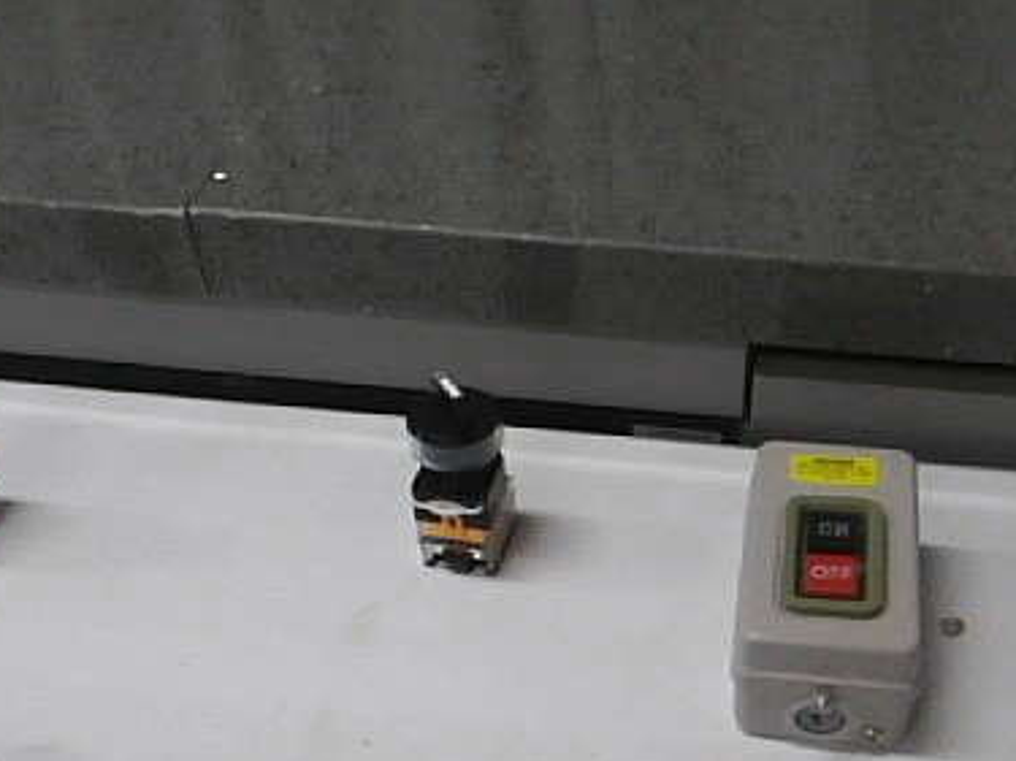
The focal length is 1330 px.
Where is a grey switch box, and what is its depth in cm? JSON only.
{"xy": [824, 637], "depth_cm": 41.1}
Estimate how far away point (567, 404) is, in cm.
57.2
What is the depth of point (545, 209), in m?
0.518
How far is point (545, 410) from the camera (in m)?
0.575
